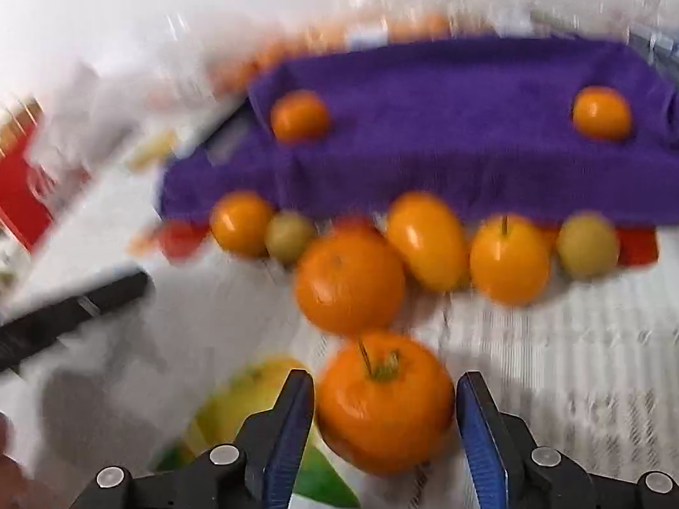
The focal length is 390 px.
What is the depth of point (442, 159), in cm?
16.7
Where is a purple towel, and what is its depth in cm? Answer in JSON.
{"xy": [442, 147], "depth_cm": 16.6}
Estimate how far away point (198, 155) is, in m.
0.233
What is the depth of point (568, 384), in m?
0.124
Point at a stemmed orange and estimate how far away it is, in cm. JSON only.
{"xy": [384, 409], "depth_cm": 9.8}
